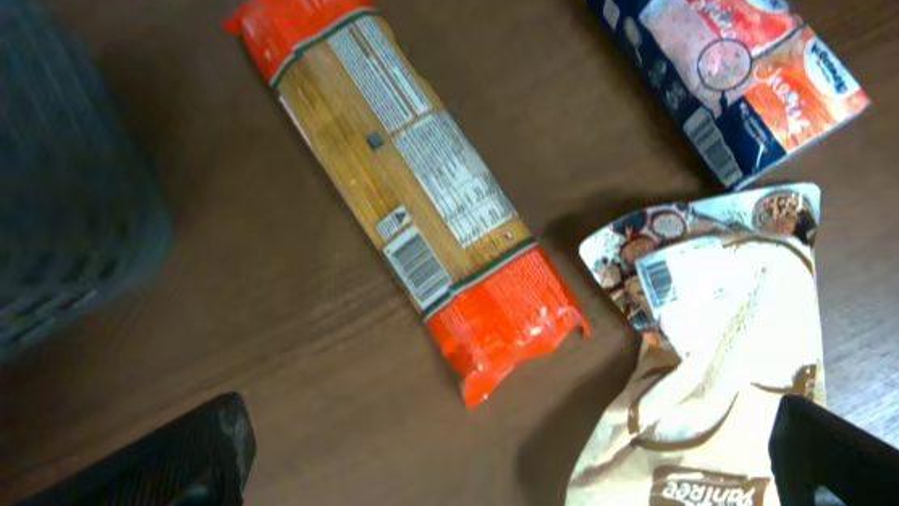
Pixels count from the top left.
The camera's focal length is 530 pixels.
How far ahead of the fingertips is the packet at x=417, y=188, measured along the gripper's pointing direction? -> 0.222 meters.
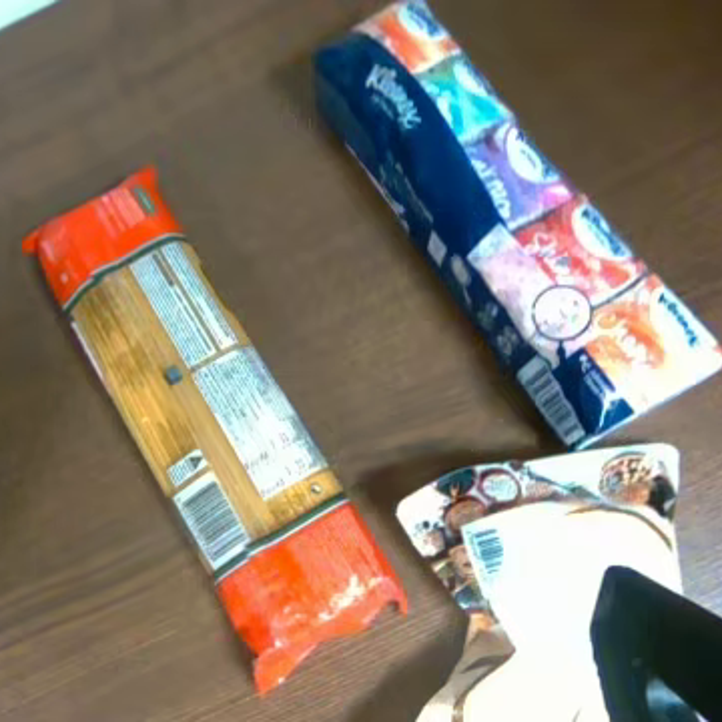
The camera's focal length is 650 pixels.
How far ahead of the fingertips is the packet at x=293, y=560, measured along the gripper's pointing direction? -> 0.181 meters.
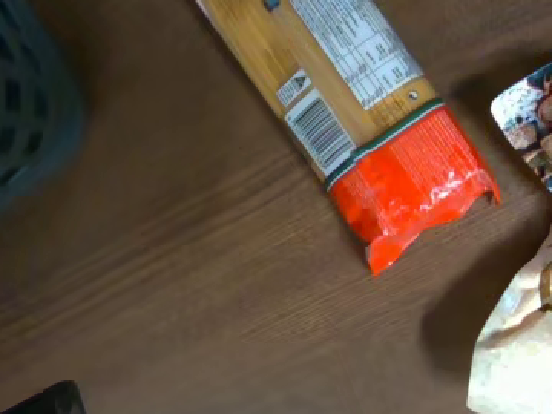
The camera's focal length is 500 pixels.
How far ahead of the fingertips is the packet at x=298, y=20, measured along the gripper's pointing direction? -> 0.234 meters.
